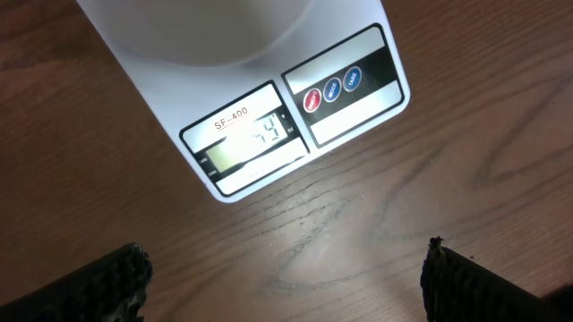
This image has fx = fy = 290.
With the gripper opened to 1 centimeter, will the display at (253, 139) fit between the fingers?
No
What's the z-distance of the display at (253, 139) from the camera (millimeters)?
Roughly 189 millimeters
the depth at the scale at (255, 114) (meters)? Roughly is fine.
Roughly 0.18 meters
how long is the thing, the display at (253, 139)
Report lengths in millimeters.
Roughly 51 millimeters
